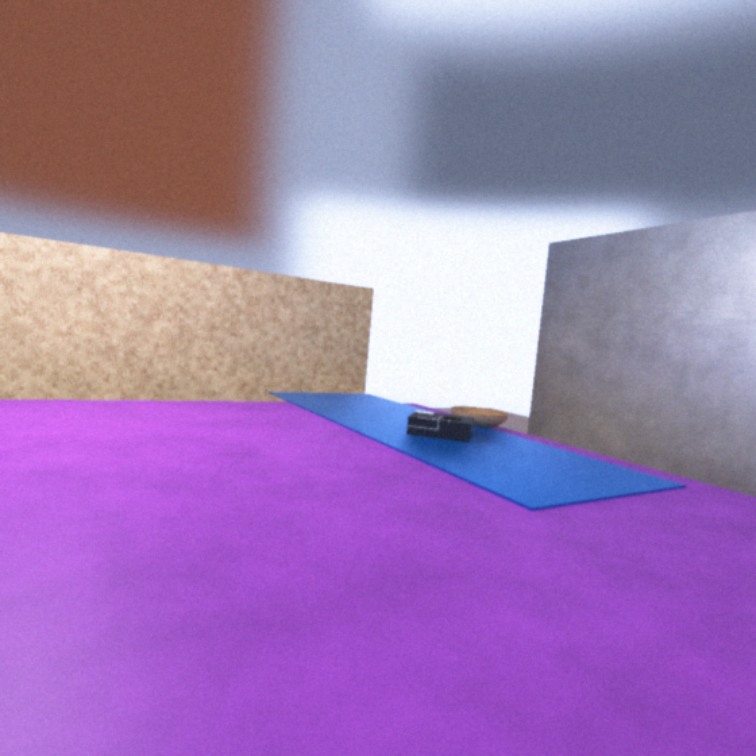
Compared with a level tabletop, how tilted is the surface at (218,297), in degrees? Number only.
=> 90
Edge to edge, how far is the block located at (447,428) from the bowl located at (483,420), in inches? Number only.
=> 1.9
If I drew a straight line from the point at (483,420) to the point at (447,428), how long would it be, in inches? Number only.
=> 4.7
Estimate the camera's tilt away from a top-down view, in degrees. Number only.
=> 85
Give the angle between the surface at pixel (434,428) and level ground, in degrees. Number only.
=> 90
